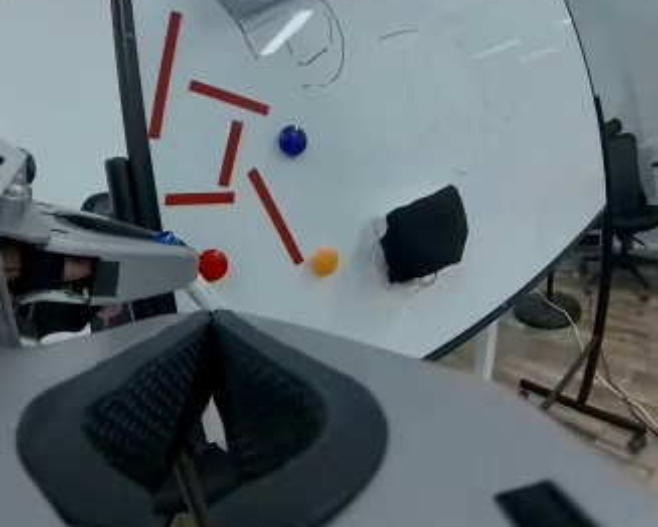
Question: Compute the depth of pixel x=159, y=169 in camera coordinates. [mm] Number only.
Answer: 223

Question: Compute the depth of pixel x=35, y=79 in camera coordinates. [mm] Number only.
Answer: 607

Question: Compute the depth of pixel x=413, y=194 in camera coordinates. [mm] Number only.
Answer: 378

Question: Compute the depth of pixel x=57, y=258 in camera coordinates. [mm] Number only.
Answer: 102

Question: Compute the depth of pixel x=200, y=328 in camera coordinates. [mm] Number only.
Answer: 98

